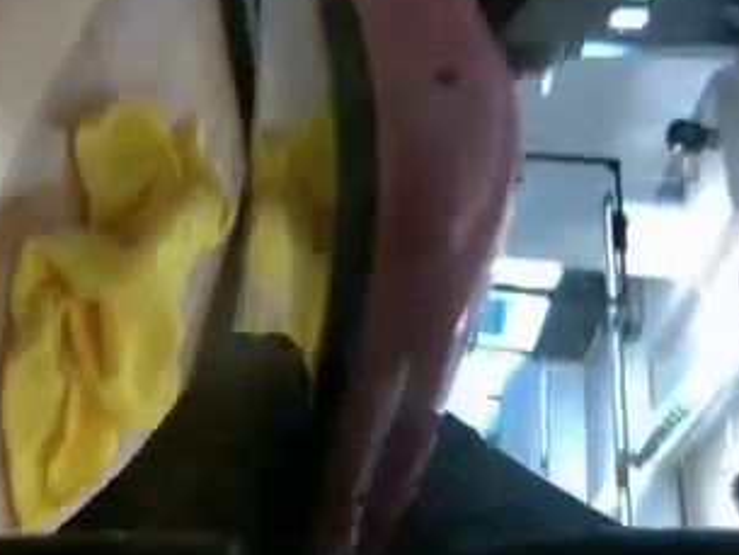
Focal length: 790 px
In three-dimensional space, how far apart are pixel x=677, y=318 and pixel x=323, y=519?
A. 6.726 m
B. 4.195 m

B.

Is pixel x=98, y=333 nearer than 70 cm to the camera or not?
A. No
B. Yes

B.

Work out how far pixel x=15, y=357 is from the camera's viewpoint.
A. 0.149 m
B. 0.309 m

B.

